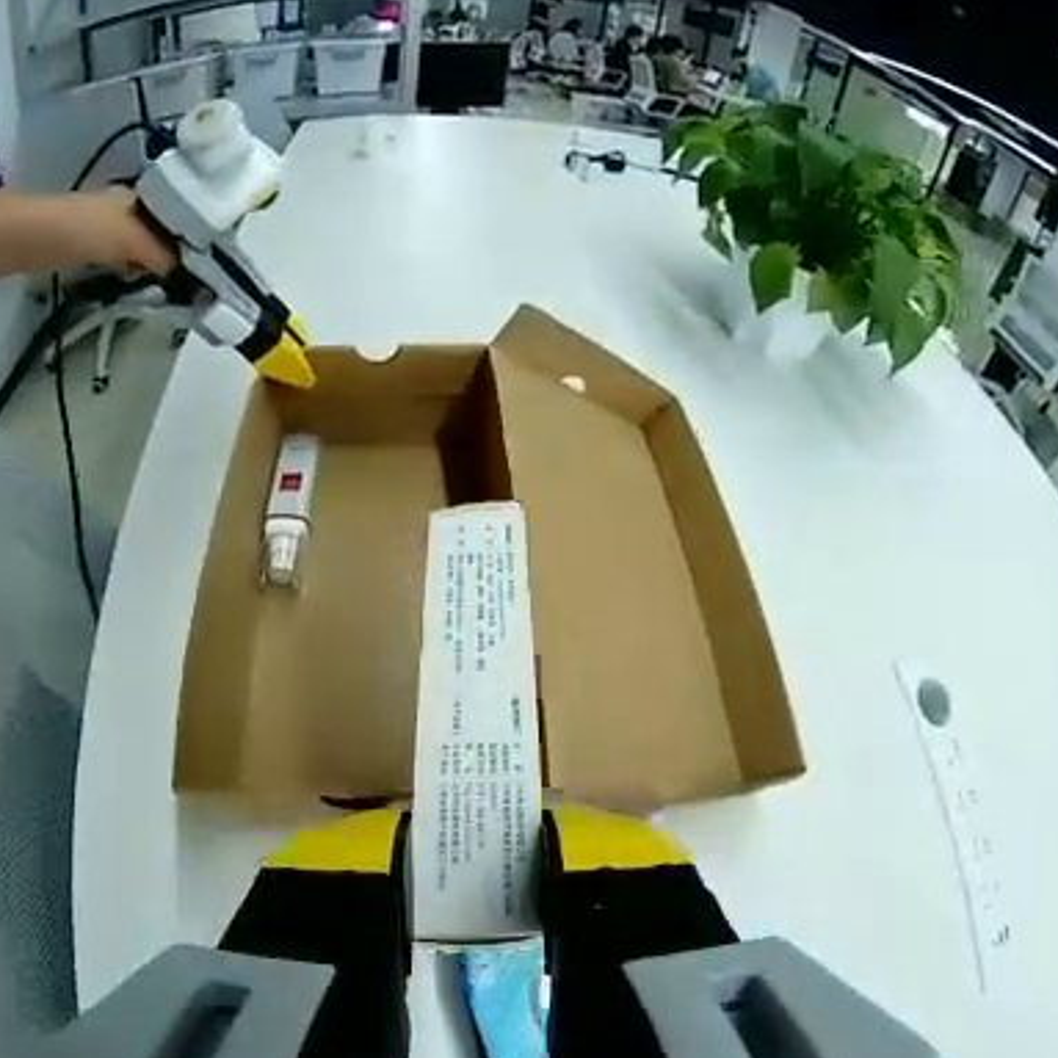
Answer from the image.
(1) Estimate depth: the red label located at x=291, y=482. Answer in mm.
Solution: Approx. 372 millimetres.
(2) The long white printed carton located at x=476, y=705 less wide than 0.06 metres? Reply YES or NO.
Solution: YES.
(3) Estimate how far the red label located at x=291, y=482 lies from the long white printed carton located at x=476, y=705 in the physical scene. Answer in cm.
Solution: Approx. 28.5 centimetres.
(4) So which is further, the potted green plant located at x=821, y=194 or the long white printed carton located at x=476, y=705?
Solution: The potted green plant.
